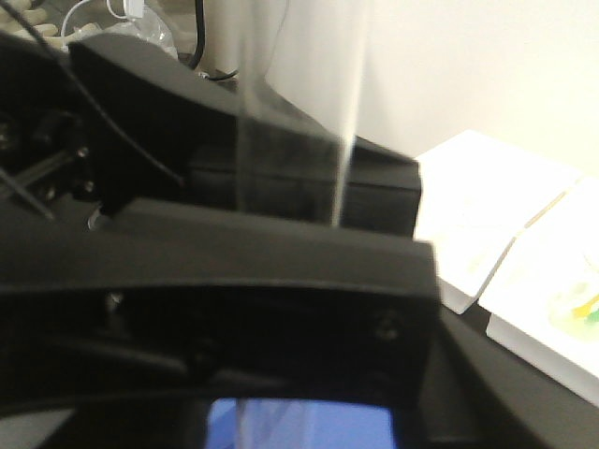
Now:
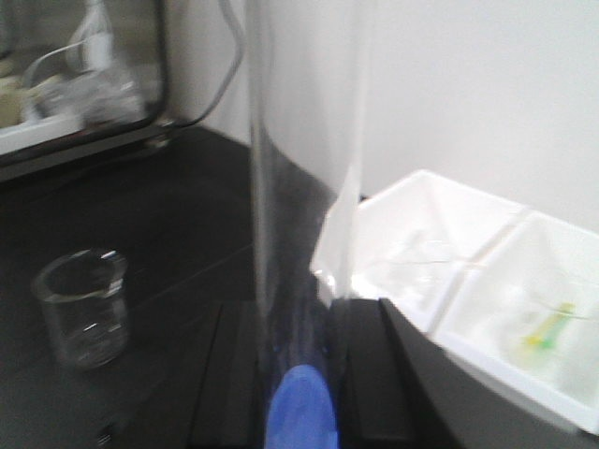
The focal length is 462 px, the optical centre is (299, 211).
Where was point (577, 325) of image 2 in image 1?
out of view
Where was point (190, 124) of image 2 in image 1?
[225, 78]
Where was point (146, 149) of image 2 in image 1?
hidden
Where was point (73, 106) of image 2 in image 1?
hidden
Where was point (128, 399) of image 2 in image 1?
hidden
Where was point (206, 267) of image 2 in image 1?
hidden
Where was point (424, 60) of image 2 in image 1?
[480, 11]
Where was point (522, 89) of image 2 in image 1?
[588, 44]
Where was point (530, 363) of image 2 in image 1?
[579, 332]
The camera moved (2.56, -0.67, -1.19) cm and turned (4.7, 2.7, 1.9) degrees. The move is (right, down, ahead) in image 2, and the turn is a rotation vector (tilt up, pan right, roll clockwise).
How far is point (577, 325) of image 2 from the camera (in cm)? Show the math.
In image 1: out of view, so can't triangulate
Depth ≈ 56.1 cm
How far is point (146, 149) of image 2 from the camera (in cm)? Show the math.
In image 1: hidden, so can't triangulate
Depth ≈ 98.9 cm
